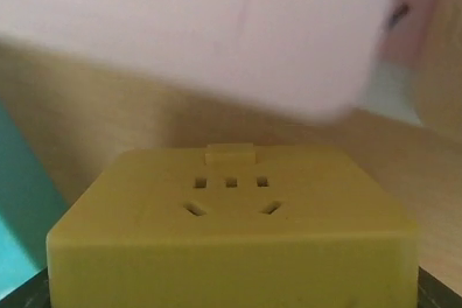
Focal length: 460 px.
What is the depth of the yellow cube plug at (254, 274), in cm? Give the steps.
Real span: about 5.6 cm
Endpoints: (49, 274), (418, 274)
Span in pixels = 418 - 49 = 369 px
Depth = focal length * real span / span in pixels = 460 * 5.6 / 369 = 7.0 cm
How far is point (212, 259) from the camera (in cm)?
6.8
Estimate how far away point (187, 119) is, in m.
0.136
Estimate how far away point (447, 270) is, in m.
0.144
